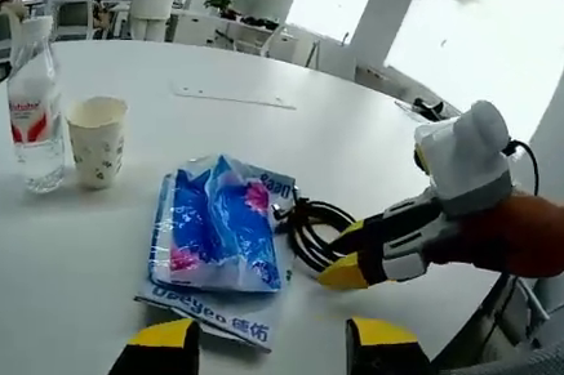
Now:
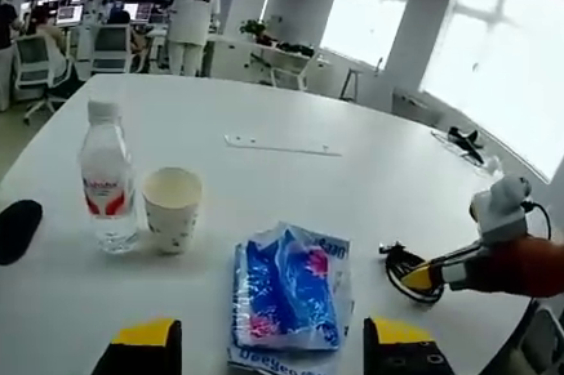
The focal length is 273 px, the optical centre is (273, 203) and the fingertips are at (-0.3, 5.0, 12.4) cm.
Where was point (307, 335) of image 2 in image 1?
[234, 268]
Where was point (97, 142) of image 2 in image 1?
[26, 73]
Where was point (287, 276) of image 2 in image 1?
[218, 207]
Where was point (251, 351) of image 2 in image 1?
[168, 288]
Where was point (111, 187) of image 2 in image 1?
[33, 108]
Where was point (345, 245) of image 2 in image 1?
[290, 183]
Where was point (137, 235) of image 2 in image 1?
[63, 171]
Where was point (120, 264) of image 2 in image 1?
[46, 202]
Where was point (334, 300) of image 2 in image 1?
[275, 239]
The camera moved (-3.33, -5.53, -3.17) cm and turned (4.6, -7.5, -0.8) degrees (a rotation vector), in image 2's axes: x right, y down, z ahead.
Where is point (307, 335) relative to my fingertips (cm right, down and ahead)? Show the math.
Match in image 1: (234, 268)
Lens distortion: too large to triangulate
Depth by eye ≈ 21.8 cm
Right of the camera ≈ 3.0 cm
Down from the camera ≈ 11.6 cm
From the fingertips = (right, down, depth) - fingertips = (3.0, 11.6, 21.8) - (-0.3, 5.0, 12.4) = (3.3, 6.6, 9.4) cm
If I closed now, would that point be between the fingertips? no
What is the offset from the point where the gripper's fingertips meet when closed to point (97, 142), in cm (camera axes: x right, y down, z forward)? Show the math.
Match in image 1: (26, 73)
Lens distortion: too large to triangulate
Depth by eye ≈ 19.9 cm
Right of the camera ≈ -15.5 cm
Down from the camera ≈ -5.3 cm
From the fingertips = (right, down, depth) - fingertips = (-15.5, -5.3, 19.9) - (-0.3, 5.0, 12.4) = (-15.2, -10.3, 7.5) cm
If I closed now, would that point be between the fingertips? no
